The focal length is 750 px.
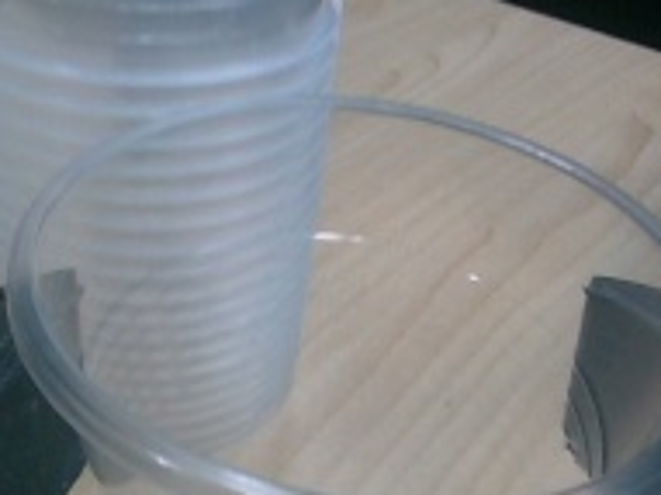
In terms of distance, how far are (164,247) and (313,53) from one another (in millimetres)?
37

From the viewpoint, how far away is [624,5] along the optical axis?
0.97m

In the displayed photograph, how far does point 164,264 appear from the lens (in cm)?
11.0

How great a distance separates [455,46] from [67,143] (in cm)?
31.7

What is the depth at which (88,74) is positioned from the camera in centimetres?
11.1

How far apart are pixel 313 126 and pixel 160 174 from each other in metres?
0.03

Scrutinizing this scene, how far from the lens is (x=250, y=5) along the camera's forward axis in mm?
118

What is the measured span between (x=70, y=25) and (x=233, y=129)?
1.14 inches

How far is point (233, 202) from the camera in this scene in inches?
4.45

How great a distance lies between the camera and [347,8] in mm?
426

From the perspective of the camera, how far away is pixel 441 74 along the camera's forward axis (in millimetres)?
365

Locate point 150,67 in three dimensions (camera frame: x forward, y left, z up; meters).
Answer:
(0.112, 0.027, 0.027)

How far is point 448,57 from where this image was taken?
0.39 metres

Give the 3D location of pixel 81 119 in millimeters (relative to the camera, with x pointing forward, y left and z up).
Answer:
(113, 38, 19)

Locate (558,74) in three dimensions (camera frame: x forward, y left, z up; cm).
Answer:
(38.2, -10.9, 8.3)

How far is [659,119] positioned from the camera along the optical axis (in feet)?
1.16
